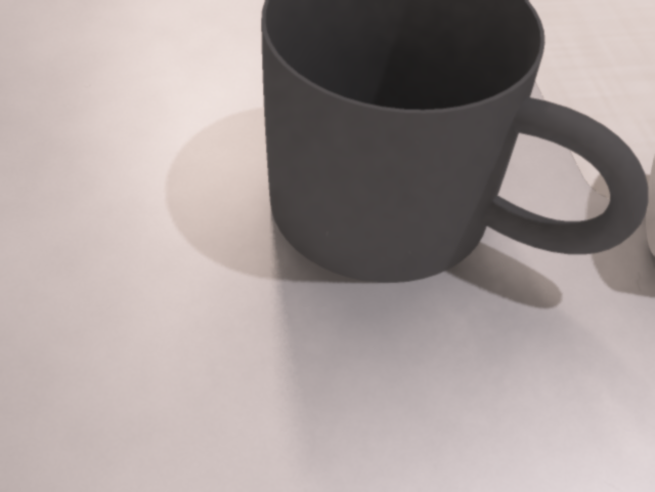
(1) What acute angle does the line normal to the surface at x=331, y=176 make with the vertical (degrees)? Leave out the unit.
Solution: 88
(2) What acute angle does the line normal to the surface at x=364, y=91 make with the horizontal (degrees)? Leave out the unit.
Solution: 3
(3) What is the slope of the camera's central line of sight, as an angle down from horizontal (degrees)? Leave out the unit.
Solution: 48
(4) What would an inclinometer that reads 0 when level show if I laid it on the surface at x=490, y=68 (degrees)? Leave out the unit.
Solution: 88
